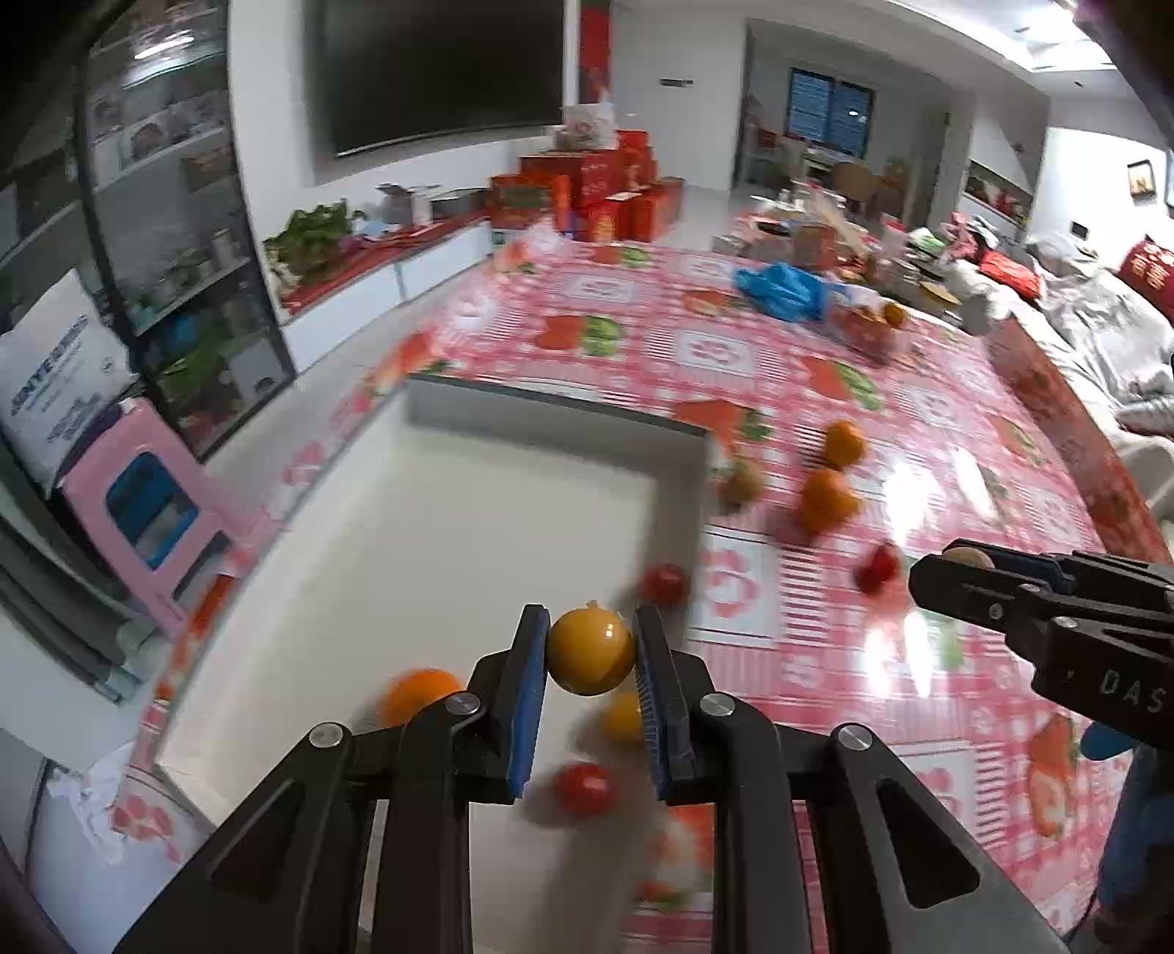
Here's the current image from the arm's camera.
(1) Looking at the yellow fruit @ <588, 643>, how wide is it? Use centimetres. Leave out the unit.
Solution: 2.2
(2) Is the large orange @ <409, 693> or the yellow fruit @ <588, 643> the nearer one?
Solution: yellow fruit
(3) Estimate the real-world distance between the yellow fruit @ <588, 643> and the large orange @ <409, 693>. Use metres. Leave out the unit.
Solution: 0.089
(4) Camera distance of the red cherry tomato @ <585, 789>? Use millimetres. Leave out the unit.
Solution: 141
